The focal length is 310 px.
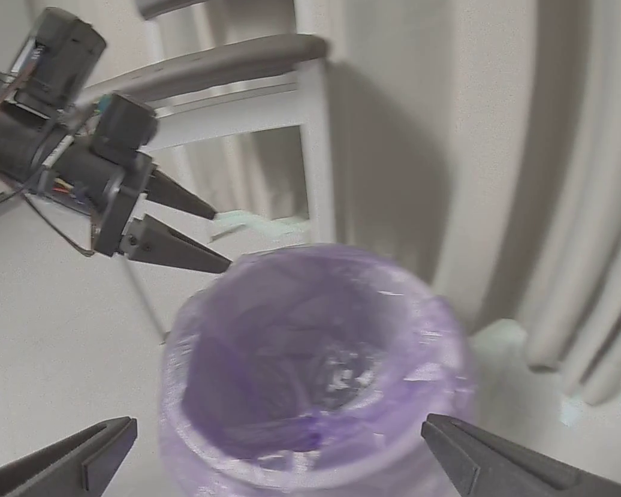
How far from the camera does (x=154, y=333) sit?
20.56 inches

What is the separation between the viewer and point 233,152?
82.5 centimetres

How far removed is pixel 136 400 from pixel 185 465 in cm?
37.6

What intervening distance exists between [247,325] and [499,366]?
0.408m

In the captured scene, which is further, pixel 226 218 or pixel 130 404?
pixel 226 218

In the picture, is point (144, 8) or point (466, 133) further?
point (144, 8)

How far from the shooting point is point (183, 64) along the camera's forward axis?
0.284 metres

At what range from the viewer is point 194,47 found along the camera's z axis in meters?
0.704

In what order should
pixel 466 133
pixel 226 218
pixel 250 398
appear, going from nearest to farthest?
pixel 250 398
pixel 466 133
pixel 226 218

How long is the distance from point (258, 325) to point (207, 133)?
22.8 cm

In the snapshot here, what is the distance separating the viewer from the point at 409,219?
50.9cm

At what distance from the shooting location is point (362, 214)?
515mm

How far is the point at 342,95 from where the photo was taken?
0.416 metres

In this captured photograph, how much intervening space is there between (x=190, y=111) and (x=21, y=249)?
4.443ft

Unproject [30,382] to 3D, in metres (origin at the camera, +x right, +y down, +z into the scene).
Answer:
(-0.583, 0.277, 0.457)

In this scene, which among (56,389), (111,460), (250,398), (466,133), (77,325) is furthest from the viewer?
(77,325)

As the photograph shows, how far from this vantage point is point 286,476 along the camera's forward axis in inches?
5.40

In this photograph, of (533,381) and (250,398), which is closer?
(250,398)

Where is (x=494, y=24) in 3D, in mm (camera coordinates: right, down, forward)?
(208, -246, 276)

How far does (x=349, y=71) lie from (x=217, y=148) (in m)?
0.556

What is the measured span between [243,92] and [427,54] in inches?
9.91

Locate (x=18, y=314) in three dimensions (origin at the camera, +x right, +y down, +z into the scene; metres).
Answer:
(-0.834, 0.181, 0.647)

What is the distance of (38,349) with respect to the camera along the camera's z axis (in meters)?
0.536
